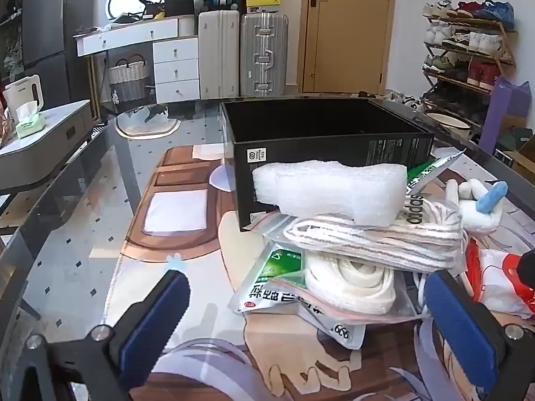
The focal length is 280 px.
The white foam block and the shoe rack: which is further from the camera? The shoe rack.
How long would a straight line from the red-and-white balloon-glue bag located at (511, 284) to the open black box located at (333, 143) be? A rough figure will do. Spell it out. Sixteen centimetres.
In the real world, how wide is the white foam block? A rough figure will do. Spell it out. Three centimetres.
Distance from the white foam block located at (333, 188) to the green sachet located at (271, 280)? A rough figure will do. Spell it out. Six centimetres.
